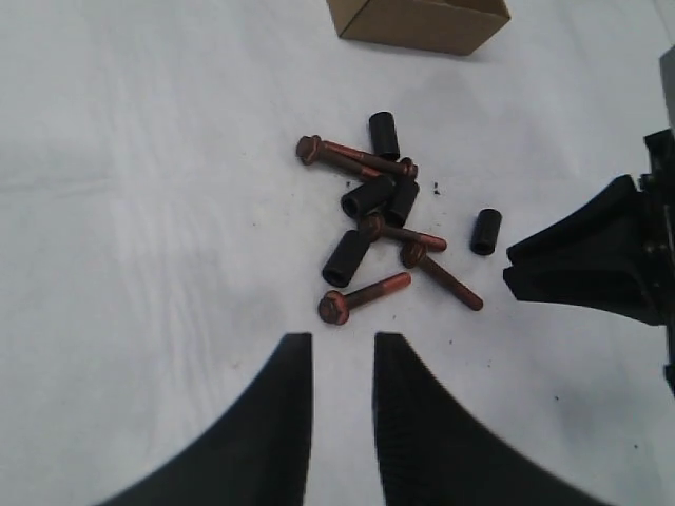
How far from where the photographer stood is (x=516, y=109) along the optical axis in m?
0.495

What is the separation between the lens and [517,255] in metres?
0.281

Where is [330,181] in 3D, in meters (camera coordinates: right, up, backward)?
(-0.005, 0.032, -0.340)

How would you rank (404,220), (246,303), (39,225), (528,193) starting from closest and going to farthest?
(39,225) → (246,303) → (404,220) → (528,193)

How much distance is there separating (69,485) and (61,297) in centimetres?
7.7

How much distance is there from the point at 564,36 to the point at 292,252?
478mm

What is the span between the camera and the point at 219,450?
72 millimetres

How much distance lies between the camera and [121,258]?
25.2 centimetres

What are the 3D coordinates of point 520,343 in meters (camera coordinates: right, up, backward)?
(0.133, -0.082, -0.381)

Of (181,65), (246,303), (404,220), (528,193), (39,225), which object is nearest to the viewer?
(39,225)

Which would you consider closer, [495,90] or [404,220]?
[404,220]

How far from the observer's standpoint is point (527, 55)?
54.3 cm

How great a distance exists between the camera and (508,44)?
529 mm

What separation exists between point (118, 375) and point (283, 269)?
0.101 metres

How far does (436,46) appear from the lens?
445mm

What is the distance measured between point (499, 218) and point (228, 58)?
22.7 cm

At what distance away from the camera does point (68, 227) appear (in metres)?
0.245

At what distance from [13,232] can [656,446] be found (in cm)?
47.3

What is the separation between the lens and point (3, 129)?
24.5cm

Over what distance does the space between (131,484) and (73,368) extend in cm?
5.5

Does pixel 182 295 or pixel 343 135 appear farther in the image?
pixel 343 135

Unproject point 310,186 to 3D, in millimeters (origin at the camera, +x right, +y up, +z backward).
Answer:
(-18, 28, -330)

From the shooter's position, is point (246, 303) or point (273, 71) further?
point (273, 71)
